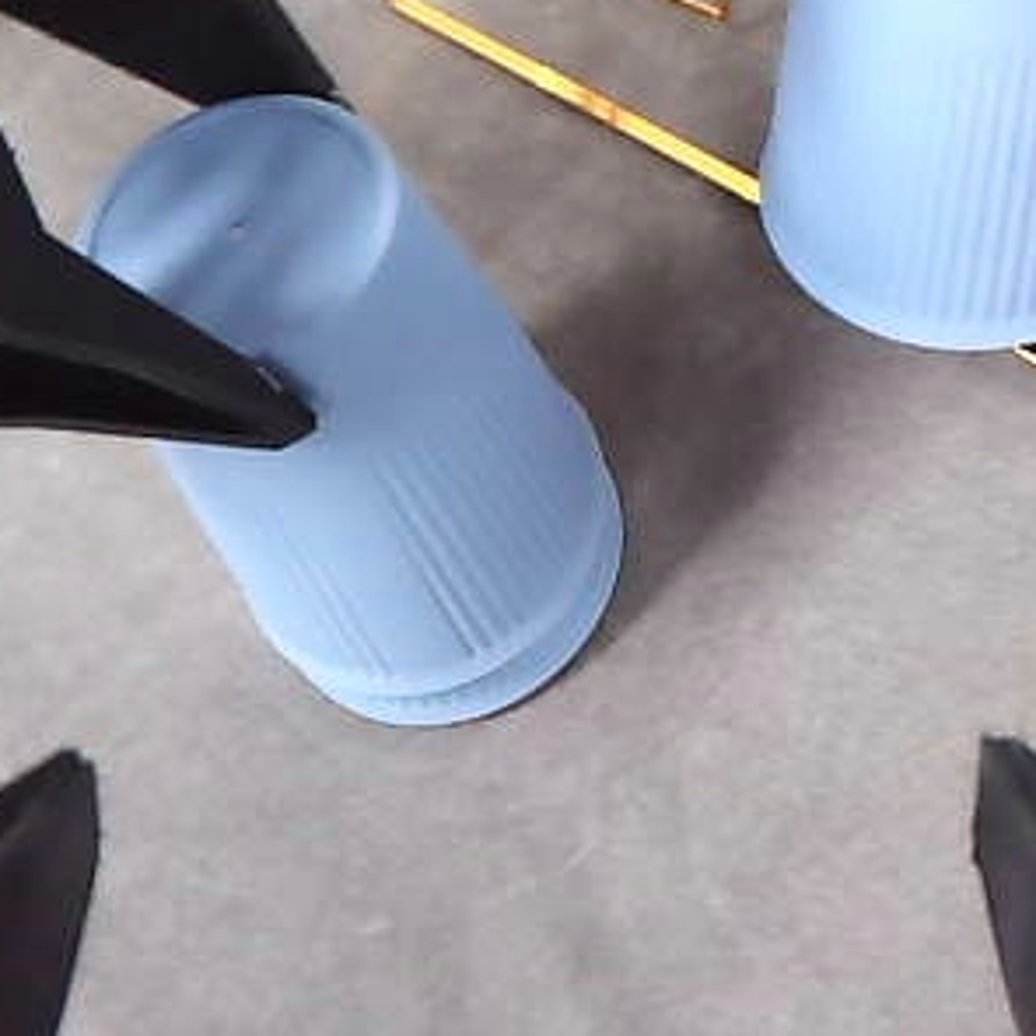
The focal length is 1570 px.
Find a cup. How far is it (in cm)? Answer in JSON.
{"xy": [425, 554], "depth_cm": 29.3}
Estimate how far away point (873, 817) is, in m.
0.32
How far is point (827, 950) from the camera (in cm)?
30.6
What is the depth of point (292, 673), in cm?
35.8
